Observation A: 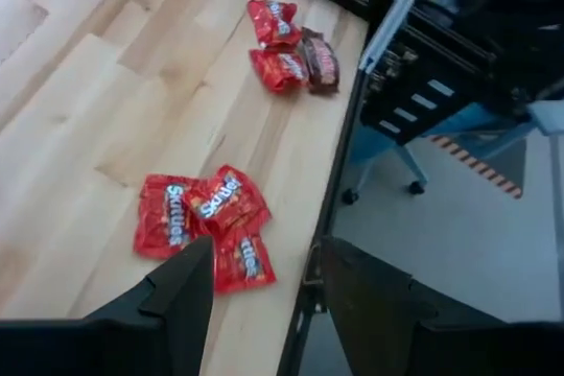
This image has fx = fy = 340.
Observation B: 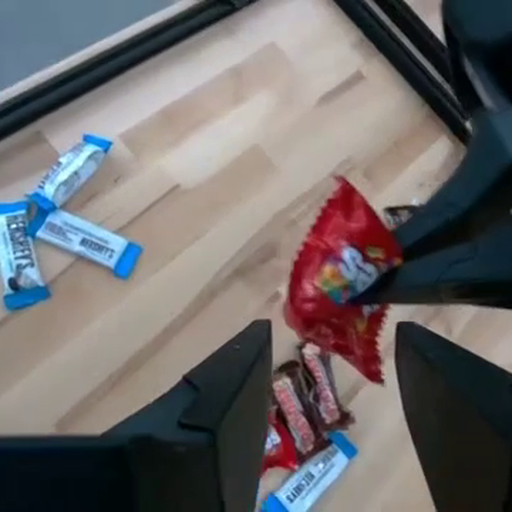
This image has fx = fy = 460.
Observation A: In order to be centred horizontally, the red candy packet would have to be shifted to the right.
